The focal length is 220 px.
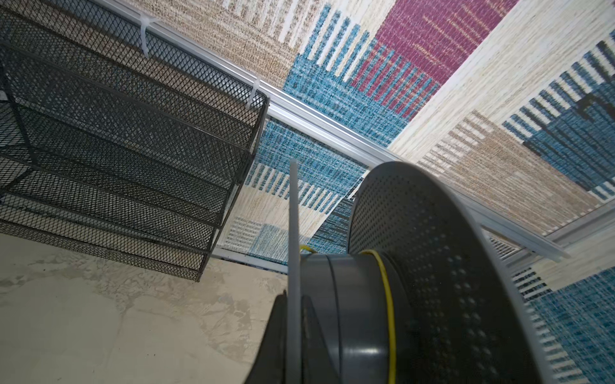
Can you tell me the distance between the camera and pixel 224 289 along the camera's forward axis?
47.2cm

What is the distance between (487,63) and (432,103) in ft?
0.254

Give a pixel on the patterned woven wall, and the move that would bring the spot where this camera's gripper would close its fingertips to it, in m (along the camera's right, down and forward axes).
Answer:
(466, 50), offset (0.236, -0.224, 0.200)

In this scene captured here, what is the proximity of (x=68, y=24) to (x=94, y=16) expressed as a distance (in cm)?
3.6

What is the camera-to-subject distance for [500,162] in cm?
41.7

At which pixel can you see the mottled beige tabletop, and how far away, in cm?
(99, 316), 35.3 cm

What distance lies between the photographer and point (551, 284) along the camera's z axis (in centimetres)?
55.1

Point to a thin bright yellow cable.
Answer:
[388,299]

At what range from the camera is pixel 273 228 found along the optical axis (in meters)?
0.528

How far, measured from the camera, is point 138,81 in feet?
0.937

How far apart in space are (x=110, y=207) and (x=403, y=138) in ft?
1.864

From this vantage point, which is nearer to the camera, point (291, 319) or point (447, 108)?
point (291, 319)

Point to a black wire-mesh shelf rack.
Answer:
[133, 149]

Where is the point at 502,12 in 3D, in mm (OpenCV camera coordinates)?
(259, -202, 268)

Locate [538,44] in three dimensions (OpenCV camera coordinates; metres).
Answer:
(0.328, -0.178, 0.290)

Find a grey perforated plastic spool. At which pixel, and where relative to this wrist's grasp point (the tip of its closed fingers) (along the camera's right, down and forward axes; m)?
(432,282), offset (0.064, -0.009, 0.005)

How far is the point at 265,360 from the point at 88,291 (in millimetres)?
476

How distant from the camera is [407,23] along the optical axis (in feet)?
0.903

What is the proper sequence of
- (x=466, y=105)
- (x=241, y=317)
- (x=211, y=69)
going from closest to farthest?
1. (x=211, y=69)
2. (x=466, y=105)
3. (x=241, y=317)

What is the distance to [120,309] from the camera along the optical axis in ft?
1.213

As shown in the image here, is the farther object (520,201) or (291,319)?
(520,201)

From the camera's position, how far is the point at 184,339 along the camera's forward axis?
38.4cm
